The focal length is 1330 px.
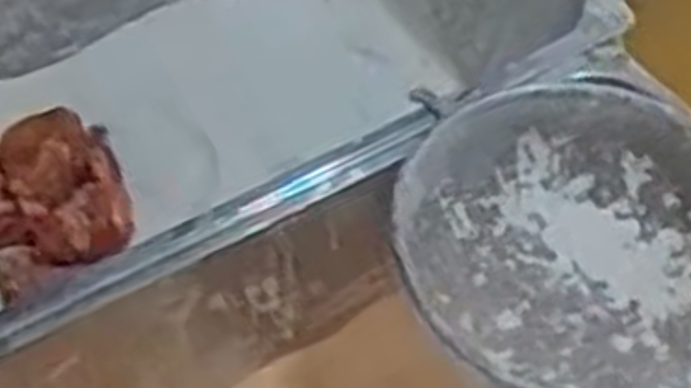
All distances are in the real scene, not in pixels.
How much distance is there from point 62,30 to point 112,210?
193 mm

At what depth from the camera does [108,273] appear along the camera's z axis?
2.424ft

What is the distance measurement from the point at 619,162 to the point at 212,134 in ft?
1.03

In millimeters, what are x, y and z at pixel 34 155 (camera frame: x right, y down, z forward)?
(-209, -26, 902)

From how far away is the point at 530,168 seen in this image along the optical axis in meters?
0.86

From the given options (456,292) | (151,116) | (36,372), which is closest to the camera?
(36,372)

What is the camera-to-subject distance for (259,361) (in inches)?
33.68

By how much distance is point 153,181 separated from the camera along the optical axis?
980mm

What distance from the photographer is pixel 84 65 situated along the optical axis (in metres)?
1.01

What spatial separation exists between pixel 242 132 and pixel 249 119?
0.040 ft

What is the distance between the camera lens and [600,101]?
84.0 cm

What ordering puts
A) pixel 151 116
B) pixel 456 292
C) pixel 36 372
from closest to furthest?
1. pixel 36 372
2. pixel 456 292
3. pixel 151 116

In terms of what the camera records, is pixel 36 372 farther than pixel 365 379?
No

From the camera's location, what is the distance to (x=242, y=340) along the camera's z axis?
0.81 m

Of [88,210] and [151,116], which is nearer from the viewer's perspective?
[88,210]

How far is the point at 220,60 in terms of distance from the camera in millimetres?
1025

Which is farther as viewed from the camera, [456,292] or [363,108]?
[363,108]

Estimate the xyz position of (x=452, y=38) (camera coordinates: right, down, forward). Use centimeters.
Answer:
(8.2, -11.9, 101.3)

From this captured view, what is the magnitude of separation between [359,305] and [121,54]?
29.4cm

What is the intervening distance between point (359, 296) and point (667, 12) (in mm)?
333

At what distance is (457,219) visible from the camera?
0.84m

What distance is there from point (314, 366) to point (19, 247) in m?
0.21

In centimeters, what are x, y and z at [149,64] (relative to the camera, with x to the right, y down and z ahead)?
(-14.9, -9.9, 101.8)
